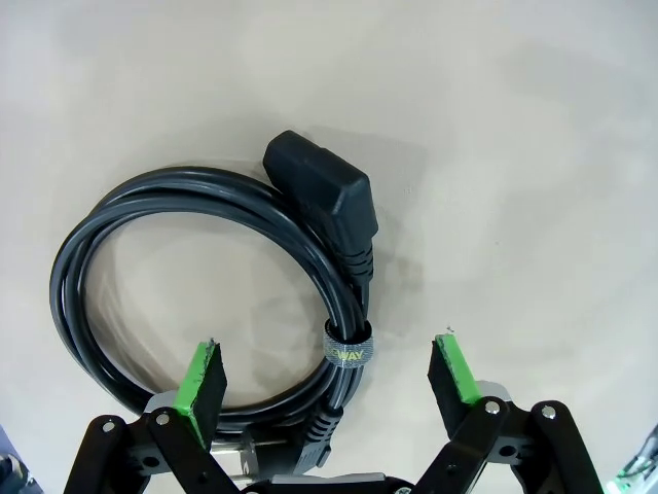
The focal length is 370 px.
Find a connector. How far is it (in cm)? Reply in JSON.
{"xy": [330, 190], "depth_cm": 10.5}
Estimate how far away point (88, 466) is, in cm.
6.8
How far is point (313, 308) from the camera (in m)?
0.156
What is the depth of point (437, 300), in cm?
15.6
